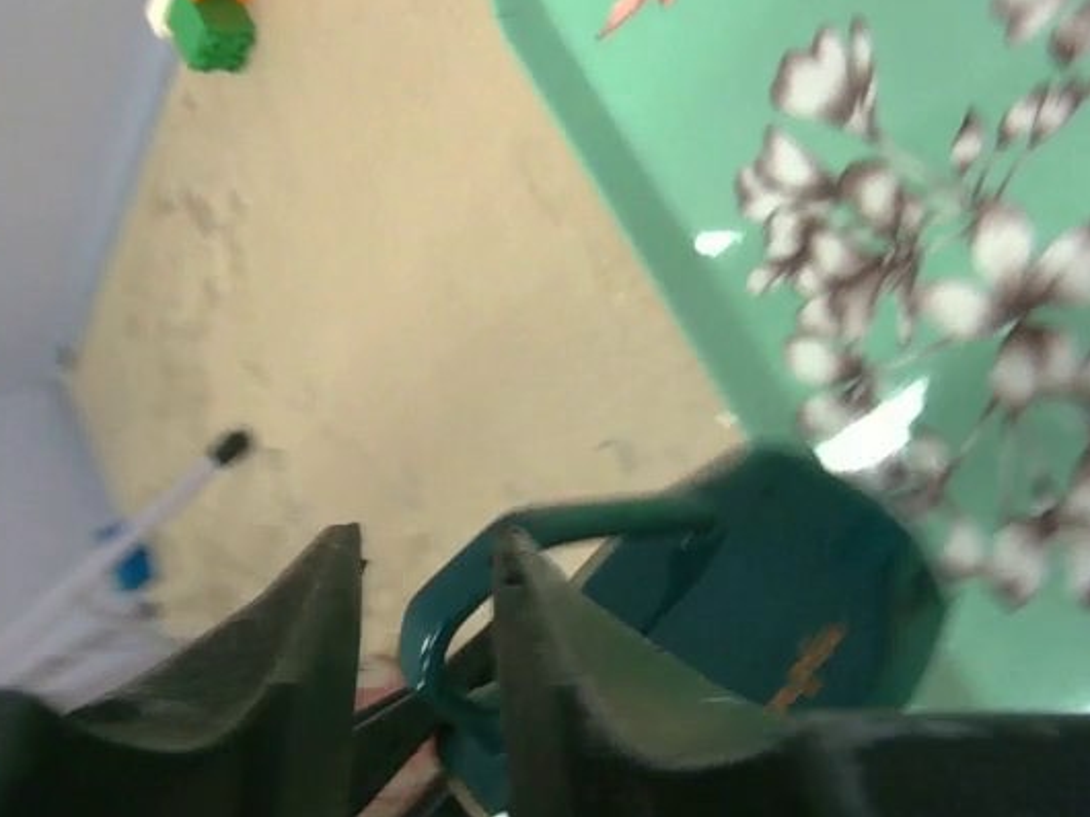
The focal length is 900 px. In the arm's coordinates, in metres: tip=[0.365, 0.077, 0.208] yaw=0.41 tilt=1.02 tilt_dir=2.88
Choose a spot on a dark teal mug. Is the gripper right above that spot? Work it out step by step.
Dark teal mug: pixel (766, 573)
Where the gripper would land: (761, 482)
Offset right in the picture ≈ 0.011 m
Offset up in the picture ≈ -0.016 m
Picture right, in the arm's axes = (cos(yaw), sin(yaw)) = (cos(0.41), sin(0.41)) = (0.917, 0.399)
Picture up, in the arm's axes = (-sin(yaw), cos(yaw)) = (-0.399, 0.917)
Move = offset right × picture right + offset up × picture up = 0.011 × (0.917, 0.399) + (-0.016) × (-0.399, 0.917) = (0.016, -0.010) m
Goal = tip + move = (0.365, 0.077) + (0.016, -0.010) = (0.381, 0.067) m
Length of the move = √(0.016² + (-0.010)²) = 0.019 m
Lined up (within 0.02 m)? 0.019 < 0.02, so yes
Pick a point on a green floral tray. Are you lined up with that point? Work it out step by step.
Green floral tray: pixel (928, 136)
Where the gripper would land: (761, 482)
Offset right in the picture ≈ -0.009 m, ignoring height (the point only appears right of the landing spot because of the viewpoint)
Offset up in the picture ≈ 0.081 m
Picture right, in the arm's axes = (cos(yaw), sin(yaw)) = (cos(0.41), sin(0.41)) = (0.917, 0.399)
Picture up, in the arm's axes = (-sin(yaw), cos(yaw)) = (-0.399, 0.917)
Move = offset right × picture right + offset up × picture up = -0.009 × (0.917, 0.399) + 0.081 × (-0.399, 0.917) = (-0.041, 0.071) m
Goal = tip + move = (0.365, 0.077) + (-0.041, 0.071) = (0.324, 0.148) m
Length of the move = √((-0.041)² + 0.071²) = 0.082 m
Lined up (within 0.02 m)? 0.082 ≥ 0.02, so no
